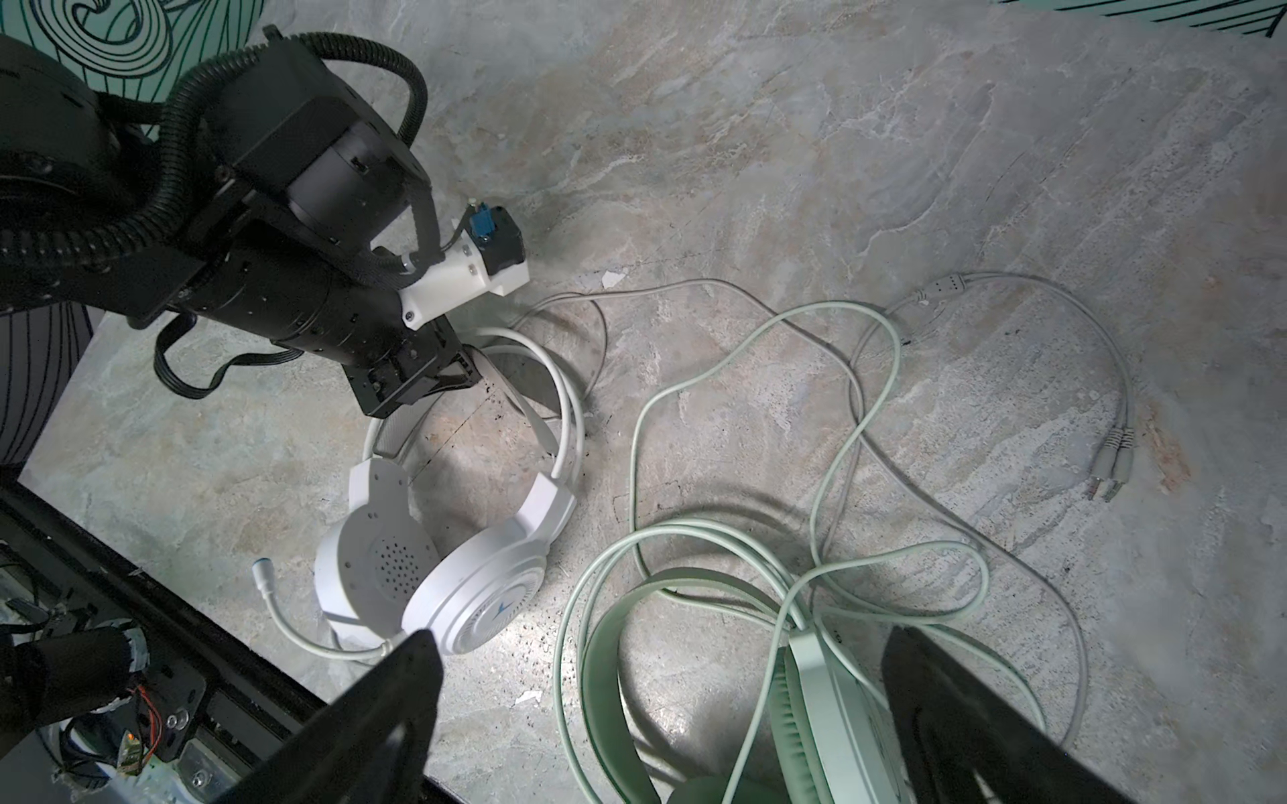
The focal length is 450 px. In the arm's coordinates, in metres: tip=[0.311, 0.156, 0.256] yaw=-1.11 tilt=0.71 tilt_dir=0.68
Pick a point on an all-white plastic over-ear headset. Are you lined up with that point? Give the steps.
All-white plastic over-ear headset: pixel (391, 590)
Going straight down, the gripper lands at: (720, 546)
Gap right in the image ≈ -0.230 m
Gap up in the image ≈ -0.024 m
Image right, in the arm's axes = (cos(yaw), sin(yaw)) = (cos(-1.11), sin(-1.11)) = (0.445, -0.896)
Image up, in the arm's axes = (-sin(yaw), cos(yaw)) = (0.896, 0.445)
Move = gap right × image right + gap up × image up = -0.230 × (0.445, -0.896) + (-0.024) × (0.896, 0.445) = (-0.124, 0.195) m
Target = tip + move = (0.311, 0.156) + (-0.124, 0.195) = (0.187, 0.351) m
Length of the move = √((-0.124)² + 0.195²) = 0.231 m
Lined up (within 0.02 m)? 0.231 ≥ 0.02, so no
